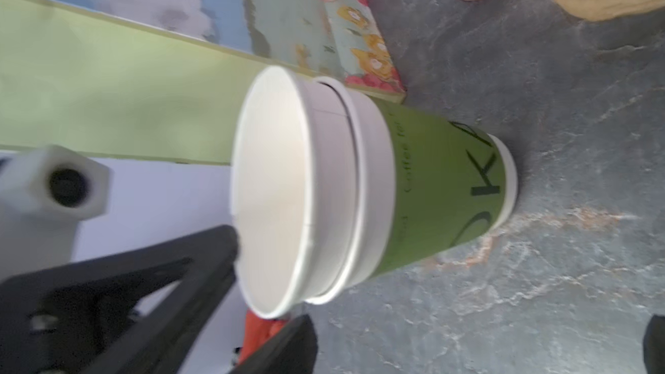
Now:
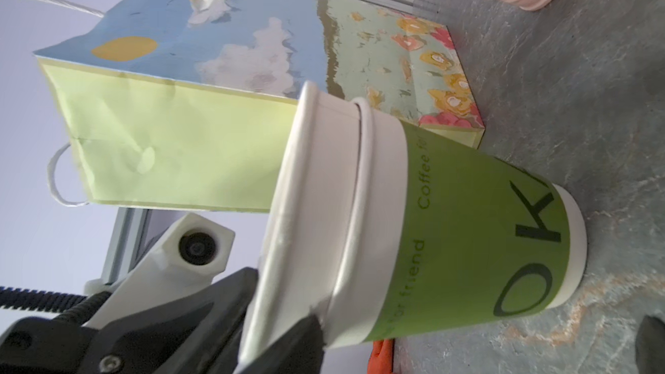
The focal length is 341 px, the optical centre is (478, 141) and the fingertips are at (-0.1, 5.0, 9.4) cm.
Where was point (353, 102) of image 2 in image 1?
[331, 90]
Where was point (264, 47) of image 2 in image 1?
out of view
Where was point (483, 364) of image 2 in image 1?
[397, 292]
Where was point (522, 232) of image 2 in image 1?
[475, 191]
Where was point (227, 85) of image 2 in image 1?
[130, 17]
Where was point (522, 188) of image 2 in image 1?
[474, 154]
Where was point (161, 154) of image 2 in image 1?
[13, 86]
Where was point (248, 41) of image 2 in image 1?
out of view
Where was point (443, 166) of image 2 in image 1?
[419, 149]
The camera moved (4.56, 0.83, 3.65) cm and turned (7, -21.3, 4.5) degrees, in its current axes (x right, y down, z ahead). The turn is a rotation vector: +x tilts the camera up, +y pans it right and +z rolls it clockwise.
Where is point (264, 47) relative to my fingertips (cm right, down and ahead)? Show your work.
Match in image 1: out of view, so can't triangulate
Depth ≈ 25.5 cm
Right of the camera ≈ -16.0 cm
Down from the camera ≈ -6.6 cm
From the fingertips = (right, down, depth) − fingertips = (-16.0, -6.6, 25.5) − (-0.1, 5.0, 9.4) = (-15.9, -11.6, 16.1) cm
Between the fingers? no
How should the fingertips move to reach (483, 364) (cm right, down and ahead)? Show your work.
Match in image 1: (397, 292)
Lens distortion: small
With the camera's turn undone = (397, 292) rotated by (-7, 21.3, -4.5) degrees = (539, 344)
Shift in x = 539 − 483 = 56 px
Pixels from centre = 539 − 478 = 61 px
Depth = (focal length × move right − pixels from centre × move ahead) / shift = (341 × 4.56 − 61 × 3.65) / 56 = (1554.96 − 222.65) / 56 = 1332.31 / 56 = 23.8 cm
Right of the camera ≈ 0.3 cm
Down from the camera ≈ 14.6 cm
From the fingertips = (right, down, depth) − fingertips = (0.3, 14.6, 23.8) − (-0.1, 5.0, 9.4) = (0.4, 9.6, 14.4) cm
Between the fingers? no
